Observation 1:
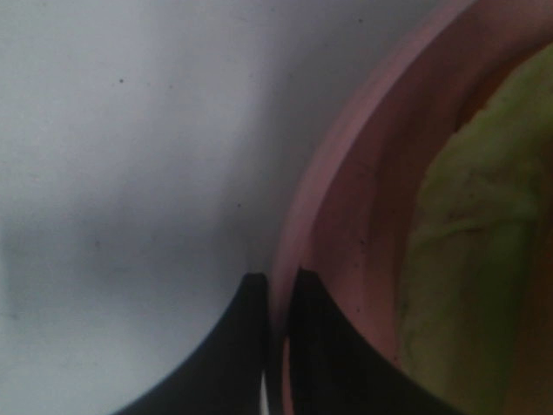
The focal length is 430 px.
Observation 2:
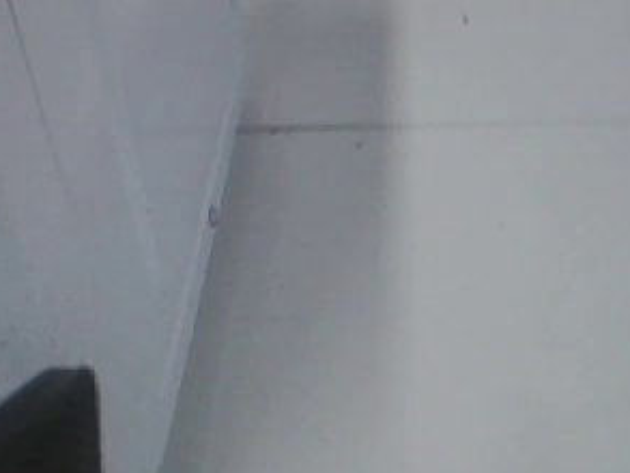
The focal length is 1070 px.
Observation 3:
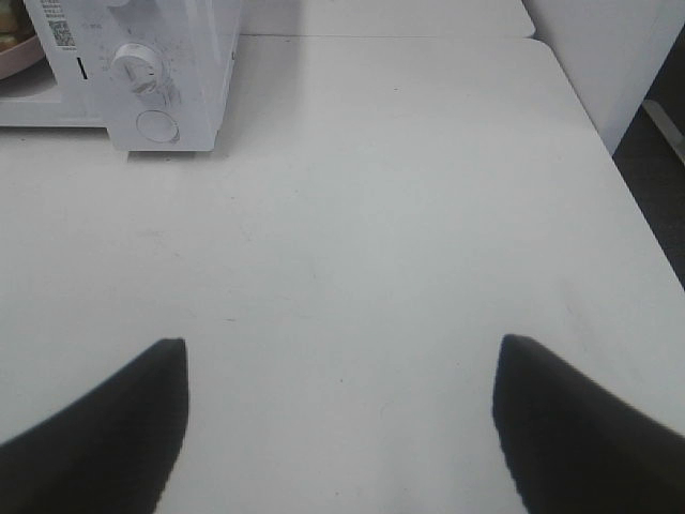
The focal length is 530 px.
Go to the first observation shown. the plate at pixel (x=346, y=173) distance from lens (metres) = 0.109
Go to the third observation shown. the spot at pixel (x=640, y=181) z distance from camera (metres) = 1.639
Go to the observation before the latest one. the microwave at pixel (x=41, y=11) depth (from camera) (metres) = 0.265
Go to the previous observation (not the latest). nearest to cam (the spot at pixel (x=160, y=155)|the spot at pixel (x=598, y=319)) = spot at pixel (x=160, y=155)
